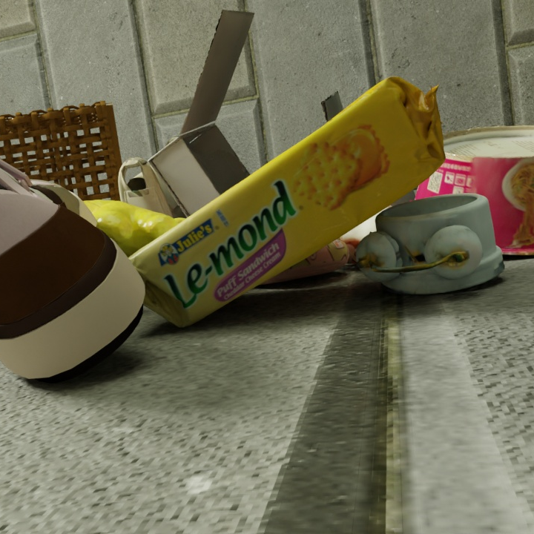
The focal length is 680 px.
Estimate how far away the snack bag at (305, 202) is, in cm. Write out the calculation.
Endpoints: (149, 308), (437, 106)
Real size ≈ 25.2 cm
Size in pixels = √((437 - 149)² + (308 - 106)²) = 352 px
Distance from the camera = focal length × real size / size in pixels = 680 × 25.2 / 352 = 48.7 cm
